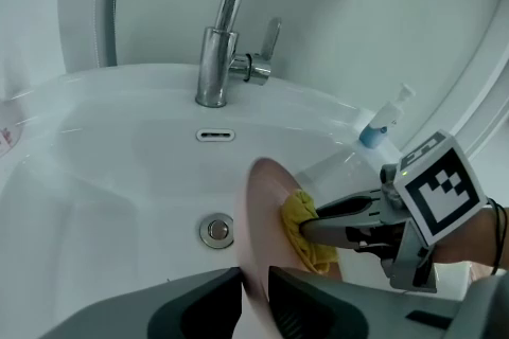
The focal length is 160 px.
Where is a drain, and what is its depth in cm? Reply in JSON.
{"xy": [215, 229], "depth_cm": 25.9}
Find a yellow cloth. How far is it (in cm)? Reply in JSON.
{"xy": [298, 215], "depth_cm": 19.2}
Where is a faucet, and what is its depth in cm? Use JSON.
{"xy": [221, 60], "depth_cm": 17.0}
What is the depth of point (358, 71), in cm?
40.9
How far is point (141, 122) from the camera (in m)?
0.171
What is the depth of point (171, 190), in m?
0.251
